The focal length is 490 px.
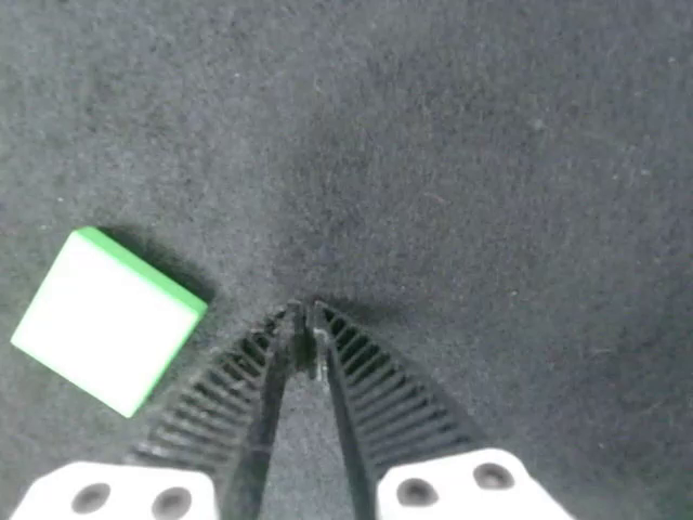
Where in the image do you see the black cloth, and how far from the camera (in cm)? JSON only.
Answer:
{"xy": [487, 163], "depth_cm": 11.4}

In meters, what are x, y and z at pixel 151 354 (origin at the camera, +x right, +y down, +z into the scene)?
(-0.046, 0.025, 0.120)

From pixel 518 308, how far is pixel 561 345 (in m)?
0.014

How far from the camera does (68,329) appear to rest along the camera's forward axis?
12.0 centimetres

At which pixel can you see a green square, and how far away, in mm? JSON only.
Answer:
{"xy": [106, 319], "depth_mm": 119}

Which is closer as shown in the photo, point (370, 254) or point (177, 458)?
point (177, 458)

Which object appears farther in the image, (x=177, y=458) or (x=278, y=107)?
(x=278, y=107)

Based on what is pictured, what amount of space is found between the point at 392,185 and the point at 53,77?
0.277 feet

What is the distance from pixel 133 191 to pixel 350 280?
0.188 feet

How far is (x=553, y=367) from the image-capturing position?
123 mm

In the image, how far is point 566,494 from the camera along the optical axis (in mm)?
129

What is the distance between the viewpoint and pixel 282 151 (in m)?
0.116

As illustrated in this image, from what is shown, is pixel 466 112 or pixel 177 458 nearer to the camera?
pixel 177 458

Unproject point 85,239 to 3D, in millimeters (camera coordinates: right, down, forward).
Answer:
(-59, -3, 115)

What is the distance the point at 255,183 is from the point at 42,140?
0.053m

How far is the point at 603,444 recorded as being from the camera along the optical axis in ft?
0.411

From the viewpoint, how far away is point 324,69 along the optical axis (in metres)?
0.112

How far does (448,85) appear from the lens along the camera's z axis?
11.1 centimetres

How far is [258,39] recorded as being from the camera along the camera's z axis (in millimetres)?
111
